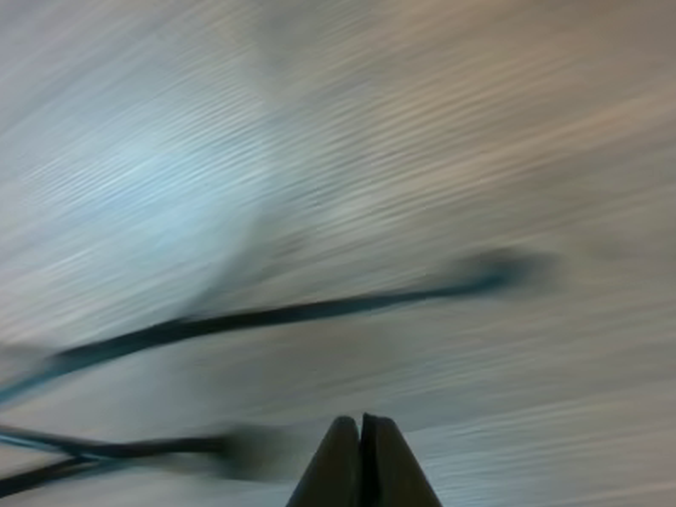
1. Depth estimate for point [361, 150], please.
21.3 centimetres
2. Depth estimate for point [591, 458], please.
19.2 centimetres
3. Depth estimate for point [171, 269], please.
25.9 centimetres
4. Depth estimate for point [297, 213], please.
22.8 centimetres
